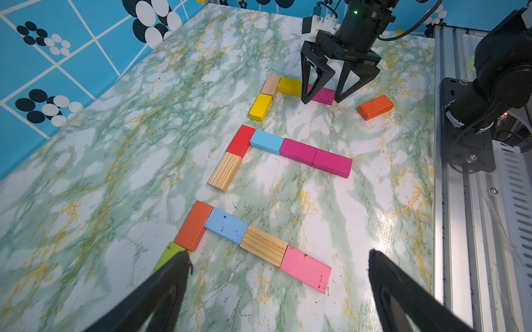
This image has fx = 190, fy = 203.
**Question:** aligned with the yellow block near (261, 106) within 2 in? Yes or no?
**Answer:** yes

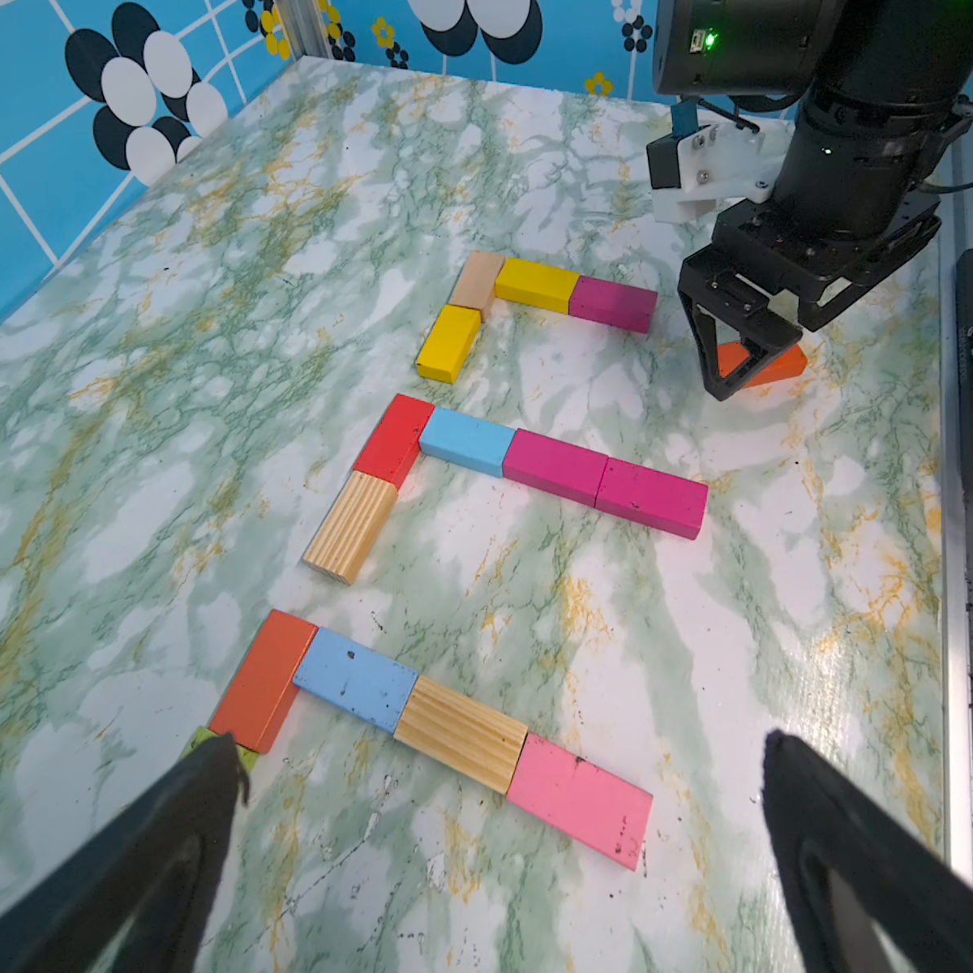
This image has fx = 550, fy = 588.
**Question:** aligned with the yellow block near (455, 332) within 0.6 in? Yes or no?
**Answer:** no

